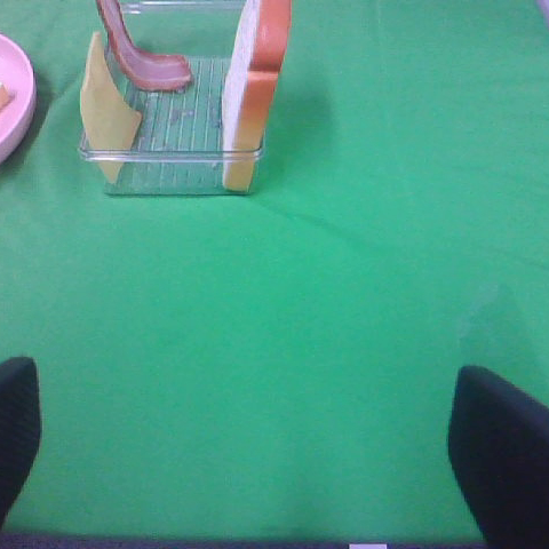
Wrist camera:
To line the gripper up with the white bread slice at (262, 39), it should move 0.013m to the right and 0.070m up.
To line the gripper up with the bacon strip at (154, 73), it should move 0.076m to the left and 0.040m up.
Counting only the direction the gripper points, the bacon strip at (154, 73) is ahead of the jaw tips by 0.438m.
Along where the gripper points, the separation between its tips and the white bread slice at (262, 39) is 0.269m.
